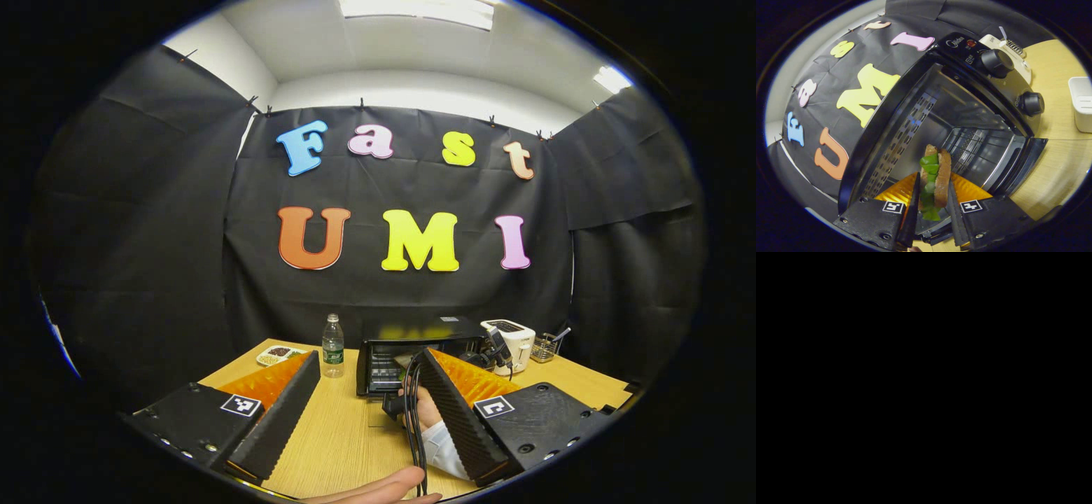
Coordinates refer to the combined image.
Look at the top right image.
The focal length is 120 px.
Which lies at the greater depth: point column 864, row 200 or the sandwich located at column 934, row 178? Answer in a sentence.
The sandwich located at column 934, row 178 is the more distant one.

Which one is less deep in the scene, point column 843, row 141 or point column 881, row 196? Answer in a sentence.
Point column 881, row 196 is nearer the lens.

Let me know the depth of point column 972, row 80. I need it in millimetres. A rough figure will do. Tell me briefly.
88 mm.

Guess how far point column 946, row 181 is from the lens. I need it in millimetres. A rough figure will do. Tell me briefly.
Roughly 104 mm.

